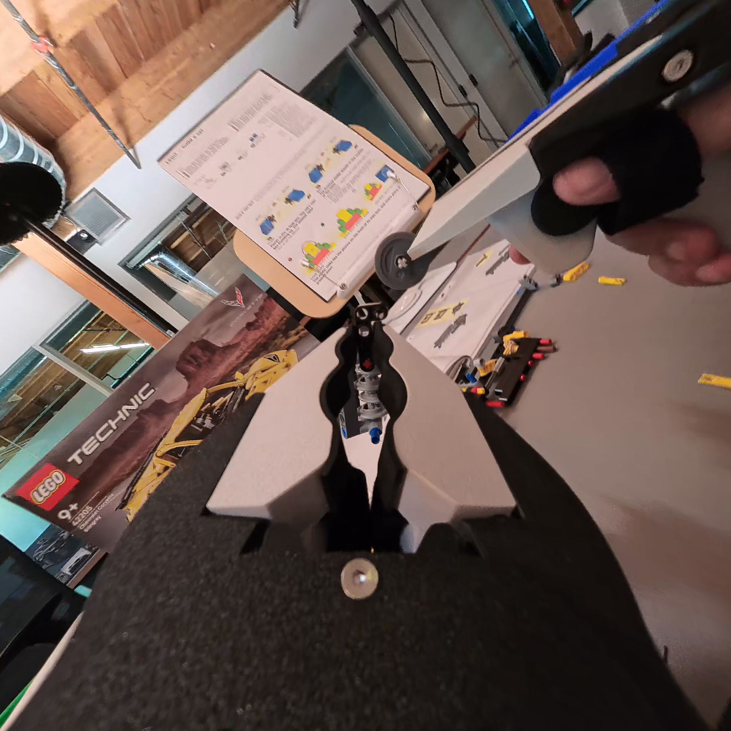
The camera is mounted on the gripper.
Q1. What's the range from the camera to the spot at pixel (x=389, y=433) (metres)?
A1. About 0.081 metres.

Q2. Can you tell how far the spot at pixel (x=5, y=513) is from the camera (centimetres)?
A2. About 319.2 centimetres.

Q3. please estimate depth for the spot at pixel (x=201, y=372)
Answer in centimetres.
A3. About 43.2 centimetres.

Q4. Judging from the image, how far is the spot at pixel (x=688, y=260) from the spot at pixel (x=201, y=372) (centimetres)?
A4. About 47.8 centimetres.

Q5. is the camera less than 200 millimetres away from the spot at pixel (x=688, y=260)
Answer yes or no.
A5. Yes.

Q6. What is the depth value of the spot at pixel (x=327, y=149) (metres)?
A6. About 0.571 metres.

